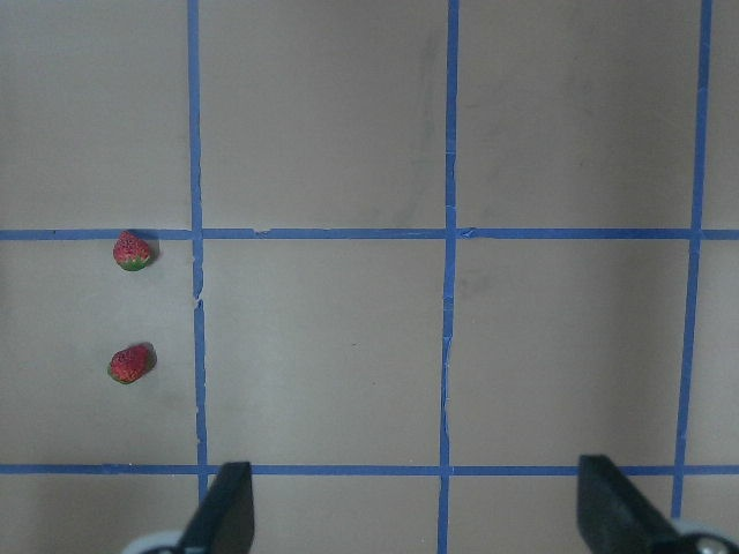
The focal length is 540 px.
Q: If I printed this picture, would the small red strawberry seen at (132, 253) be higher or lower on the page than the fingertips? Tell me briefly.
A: The small red strawberry seen at (132, 253) is higher in the picture.
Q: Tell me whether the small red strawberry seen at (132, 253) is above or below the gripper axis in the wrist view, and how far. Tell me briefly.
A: A correction of 4.6 cm up.
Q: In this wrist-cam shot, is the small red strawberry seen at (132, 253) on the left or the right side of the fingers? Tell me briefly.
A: Left, no doubt.
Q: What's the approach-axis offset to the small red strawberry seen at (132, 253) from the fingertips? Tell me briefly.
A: Approx. 33.9 cm.
